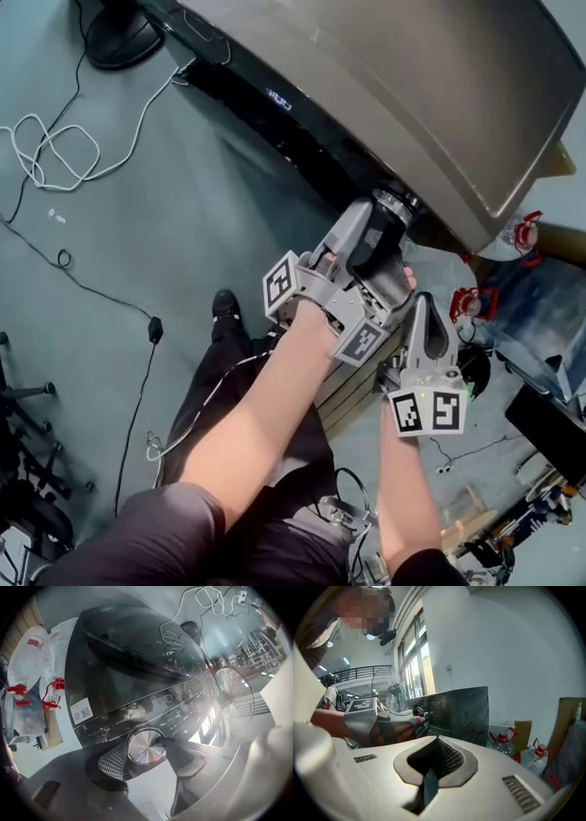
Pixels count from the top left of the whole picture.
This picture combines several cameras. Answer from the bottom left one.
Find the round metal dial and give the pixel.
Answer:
(146, 746)

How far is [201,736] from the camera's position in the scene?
5.590 ft

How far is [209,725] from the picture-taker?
77.69 inches

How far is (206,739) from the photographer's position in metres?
1.726
